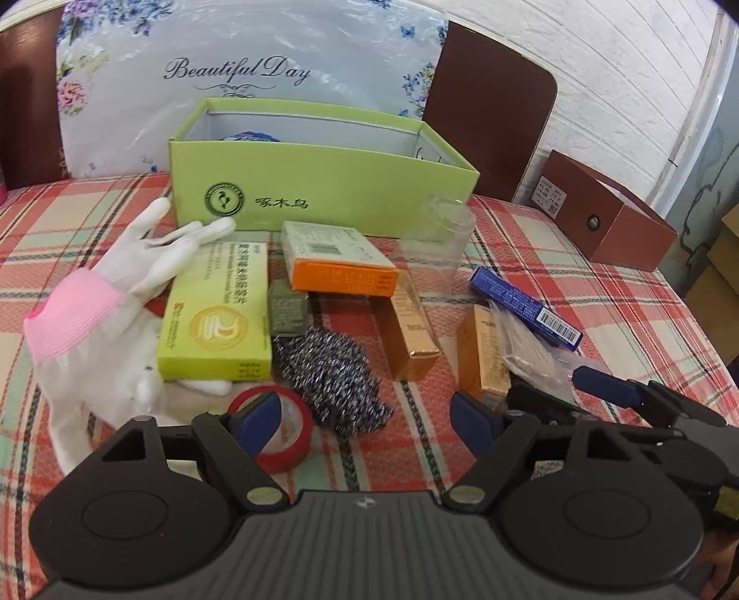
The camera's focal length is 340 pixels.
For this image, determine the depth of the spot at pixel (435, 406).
0.221 metres
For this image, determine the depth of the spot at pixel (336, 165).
0.268 metres
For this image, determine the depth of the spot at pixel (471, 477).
0.066 metres
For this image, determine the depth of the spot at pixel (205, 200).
0.262 metres
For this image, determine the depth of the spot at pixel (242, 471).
0.067 metres
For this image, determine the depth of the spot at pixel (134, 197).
0.298 metres
